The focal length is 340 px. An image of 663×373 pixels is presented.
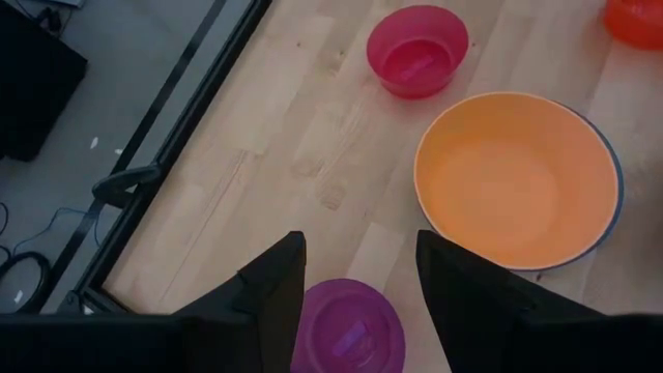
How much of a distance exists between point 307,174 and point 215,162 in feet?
0.456

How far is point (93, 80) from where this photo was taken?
5.630 feet

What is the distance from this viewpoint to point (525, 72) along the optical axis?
0.401 metres

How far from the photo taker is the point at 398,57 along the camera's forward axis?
0.446 metres

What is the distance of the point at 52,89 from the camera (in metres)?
1.621

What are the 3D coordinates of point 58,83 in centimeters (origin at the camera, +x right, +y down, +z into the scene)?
(-136.1, -52.6, 163.9)

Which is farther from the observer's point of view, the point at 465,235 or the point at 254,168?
the point at 254,168

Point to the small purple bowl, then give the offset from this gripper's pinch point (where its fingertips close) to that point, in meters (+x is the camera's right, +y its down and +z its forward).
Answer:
(349, 326), offset (0.007, 0.127, 0.248)

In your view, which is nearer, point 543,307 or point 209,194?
point 543,307

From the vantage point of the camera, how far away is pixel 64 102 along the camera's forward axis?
1684 mm

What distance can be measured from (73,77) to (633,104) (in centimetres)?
217.9

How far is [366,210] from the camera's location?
0.395 meters

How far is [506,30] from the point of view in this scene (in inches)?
16.74

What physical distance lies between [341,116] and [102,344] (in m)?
0.425

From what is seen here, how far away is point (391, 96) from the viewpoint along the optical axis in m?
0.435

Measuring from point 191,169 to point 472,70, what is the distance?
40.0 centimetres

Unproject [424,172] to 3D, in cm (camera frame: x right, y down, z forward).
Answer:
(9.0, -1.7, 33.6)

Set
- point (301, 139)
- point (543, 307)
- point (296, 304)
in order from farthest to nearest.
point (301, 139)
point (296, 304)
point (543, 307)
